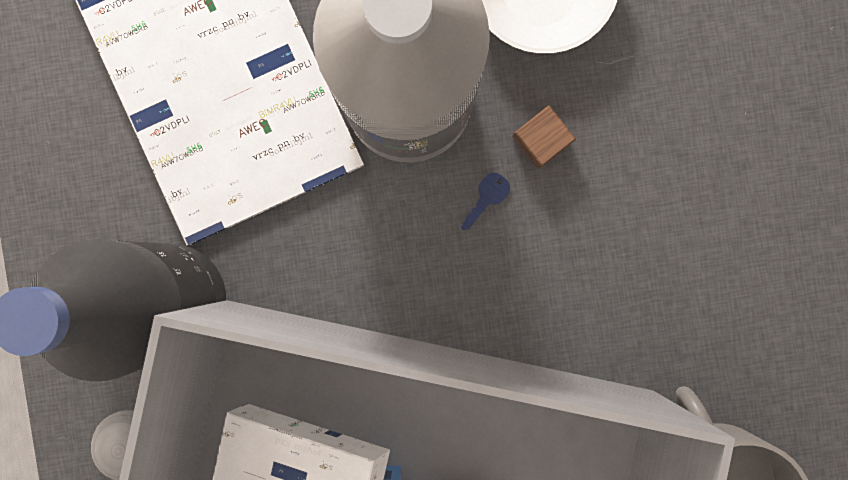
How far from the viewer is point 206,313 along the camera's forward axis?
682mm

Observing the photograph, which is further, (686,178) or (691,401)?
(686,178)

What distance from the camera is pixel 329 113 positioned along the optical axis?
0.82 metres

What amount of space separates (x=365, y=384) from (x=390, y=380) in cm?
1.7

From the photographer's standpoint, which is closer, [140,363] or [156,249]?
[140,363]

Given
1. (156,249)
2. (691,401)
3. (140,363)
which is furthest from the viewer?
(691,401)

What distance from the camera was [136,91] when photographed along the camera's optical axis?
0.82m

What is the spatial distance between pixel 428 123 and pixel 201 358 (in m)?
0.24

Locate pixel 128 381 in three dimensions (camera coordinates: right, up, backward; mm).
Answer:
(-204, -98, -824)

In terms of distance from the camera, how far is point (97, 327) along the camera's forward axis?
1.927ft

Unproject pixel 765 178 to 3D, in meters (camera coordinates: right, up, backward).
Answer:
(0.236, 0.042, -0.825)

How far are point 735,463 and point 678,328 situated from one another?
0.327 feet

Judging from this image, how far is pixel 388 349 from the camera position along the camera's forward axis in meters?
0.70

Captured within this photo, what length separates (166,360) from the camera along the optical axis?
0.64 meters

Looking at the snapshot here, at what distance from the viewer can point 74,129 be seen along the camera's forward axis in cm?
82.7

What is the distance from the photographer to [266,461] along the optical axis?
689 millimetres

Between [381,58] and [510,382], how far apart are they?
202 millimetres
